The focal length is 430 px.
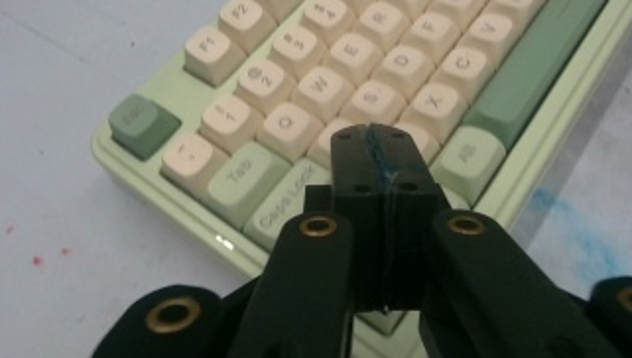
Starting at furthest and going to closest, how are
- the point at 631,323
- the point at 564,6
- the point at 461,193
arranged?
1. the point at 564,6
2. the point at 461,193
3. the point at 631,323

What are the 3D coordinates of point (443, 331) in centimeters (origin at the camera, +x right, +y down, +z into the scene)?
(2.4, 2.8, 7.7)

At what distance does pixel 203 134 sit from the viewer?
0.151 m

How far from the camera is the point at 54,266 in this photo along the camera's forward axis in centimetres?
17.6

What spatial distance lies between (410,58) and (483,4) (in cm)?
4.2

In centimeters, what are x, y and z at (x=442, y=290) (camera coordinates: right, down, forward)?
(2.3, 2.0, 7.6)

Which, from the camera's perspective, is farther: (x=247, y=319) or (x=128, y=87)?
(x=128, y=87)

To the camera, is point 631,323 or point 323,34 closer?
point 631,323

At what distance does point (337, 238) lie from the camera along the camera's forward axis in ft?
0.247

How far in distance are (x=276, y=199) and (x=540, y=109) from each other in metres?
0.093

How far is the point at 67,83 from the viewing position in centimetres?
23.0

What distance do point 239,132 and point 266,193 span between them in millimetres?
24

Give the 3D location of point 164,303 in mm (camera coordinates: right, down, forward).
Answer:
(-23, 19, 65)

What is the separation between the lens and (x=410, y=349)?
0.113 meters

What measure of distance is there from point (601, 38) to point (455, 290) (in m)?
0.134

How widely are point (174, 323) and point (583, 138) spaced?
0.511 feet

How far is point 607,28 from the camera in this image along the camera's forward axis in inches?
5.93

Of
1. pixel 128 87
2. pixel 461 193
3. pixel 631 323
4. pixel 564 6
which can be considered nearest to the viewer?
pixel 631 323

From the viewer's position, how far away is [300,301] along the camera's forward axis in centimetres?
6.1

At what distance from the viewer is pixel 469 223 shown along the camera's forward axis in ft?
0.260

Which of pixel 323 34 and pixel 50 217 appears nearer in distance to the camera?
pixel 323 34

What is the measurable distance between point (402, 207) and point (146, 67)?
18.4cm

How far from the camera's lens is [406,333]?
0.115m
